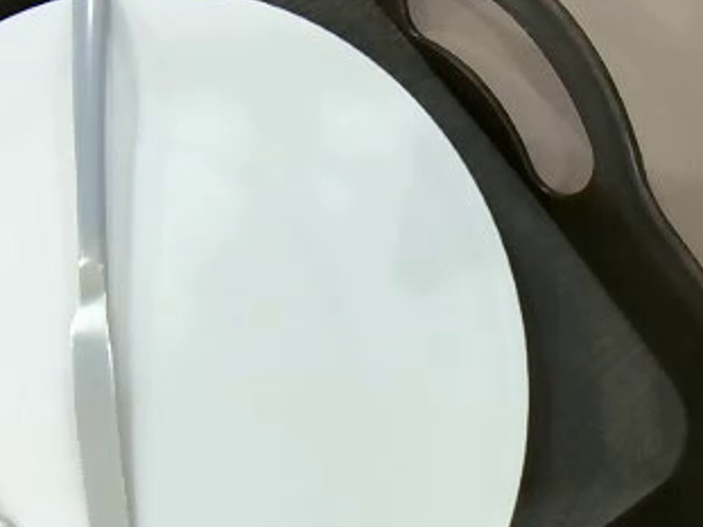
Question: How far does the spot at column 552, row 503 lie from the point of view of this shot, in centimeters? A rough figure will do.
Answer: About 22 cm from the camera.

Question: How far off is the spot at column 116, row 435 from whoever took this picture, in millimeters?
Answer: It's about 231 mm away.

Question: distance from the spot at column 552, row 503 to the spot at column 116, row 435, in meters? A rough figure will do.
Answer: Around 0.13 m, point to point.

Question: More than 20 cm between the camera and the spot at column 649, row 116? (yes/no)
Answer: Yes

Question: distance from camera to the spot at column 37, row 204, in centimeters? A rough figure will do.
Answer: It's 25 cm away.

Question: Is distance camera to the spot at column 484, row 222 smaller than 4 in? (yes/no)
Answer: No

